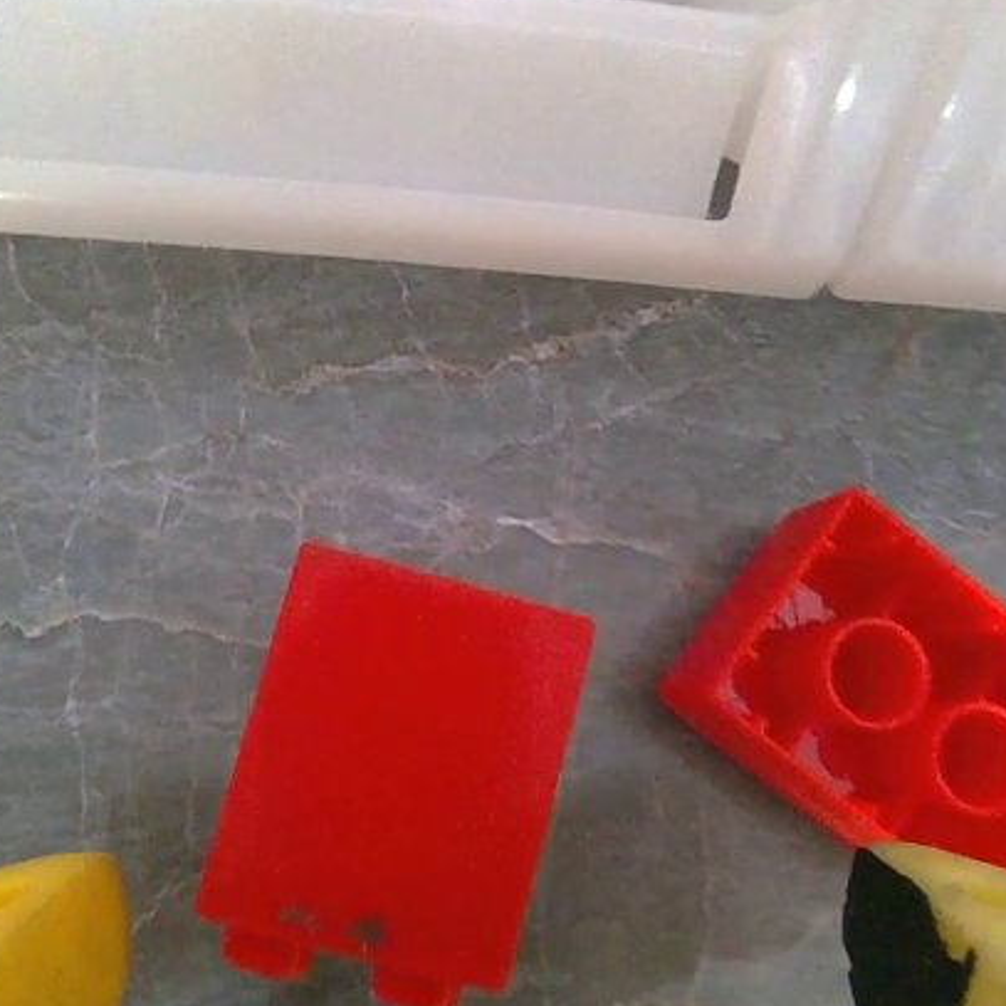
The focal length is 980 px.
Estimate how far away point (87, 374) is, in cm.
13.1
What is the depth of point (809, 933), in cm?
12.9
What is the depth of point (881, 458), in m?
0.140
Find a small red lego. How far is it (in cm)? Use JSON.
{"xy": [858, 671], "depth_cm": 11.7}
